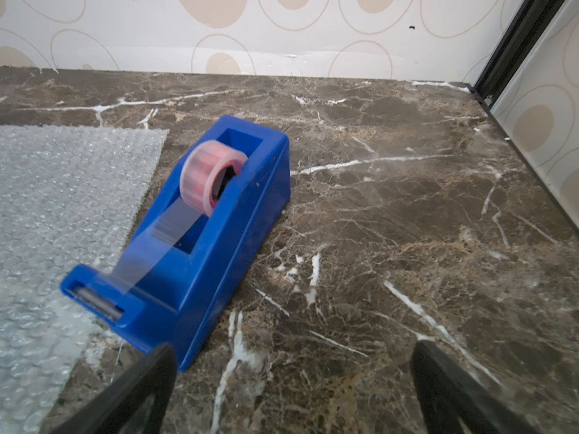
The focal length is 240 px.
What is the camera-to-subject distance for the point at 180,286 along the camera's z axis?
0.132 meters

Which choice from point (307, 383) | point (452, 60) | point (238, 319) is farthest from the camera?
point (452, 60)

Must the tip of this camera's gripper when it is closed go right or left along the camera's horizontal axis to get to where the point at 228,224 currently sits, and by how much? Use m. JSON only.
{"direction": "left", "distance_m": 0.038}

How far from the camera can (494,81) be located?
1.186 ft

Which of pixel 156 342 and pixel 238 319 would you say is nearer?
pixel 156 342

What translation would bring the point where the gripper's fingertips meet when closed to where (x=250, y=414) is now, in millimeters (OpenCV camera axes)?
(-25, 55, 44)

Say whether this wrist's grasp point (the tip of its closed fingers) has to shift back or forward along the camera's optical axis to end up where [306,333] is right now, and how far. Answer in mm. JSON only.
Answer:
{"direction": "forward", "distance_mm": 68}

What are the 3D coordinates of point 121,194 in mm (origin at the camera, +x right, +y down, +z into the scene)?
(-157, -19, 231)

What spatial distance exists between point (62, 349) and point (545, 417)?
0.295m

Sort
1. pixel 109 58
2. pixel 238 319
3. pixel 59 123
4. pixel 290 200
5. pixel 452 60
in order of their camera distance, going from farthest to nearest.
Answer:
pixel 109 58
pixel 452 60
pixel 59 123
pixel 290 200
pixel 238 319

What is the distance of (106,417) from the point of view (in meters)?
0.063

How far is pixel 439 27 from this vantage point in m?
0.342

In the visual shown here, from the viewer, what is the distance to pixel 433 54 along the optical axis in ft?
1.199

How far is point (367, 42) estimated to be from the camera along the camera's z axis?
1.185 ft

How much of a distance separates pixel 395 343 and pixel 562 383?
0.101 meters

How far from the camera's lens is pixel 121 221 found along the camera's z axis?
0.214 meters

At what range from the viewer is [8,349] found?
0.520ft

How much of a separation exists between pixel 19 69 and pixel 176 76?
23.3cm

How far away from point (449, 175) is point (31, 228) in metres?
0.389

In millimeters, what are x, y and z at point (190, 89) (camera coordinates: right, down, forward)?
(-136, -165, 339)

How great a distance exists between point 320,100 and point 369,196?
16.3cm

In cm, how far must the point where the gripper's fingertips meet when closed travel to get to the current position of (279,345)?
7.1

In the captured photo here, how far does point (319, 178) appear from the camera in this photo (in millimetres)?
245

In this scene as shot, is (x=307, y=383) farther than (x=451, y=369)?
Yes

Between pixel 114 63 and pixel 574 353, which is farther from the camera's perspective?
pixel 114 63

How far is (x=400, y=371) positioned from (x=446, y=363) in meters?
0.088

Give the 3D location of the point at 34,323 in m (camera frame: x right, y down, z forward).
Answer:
(-0.171, 0.066, 0.167)
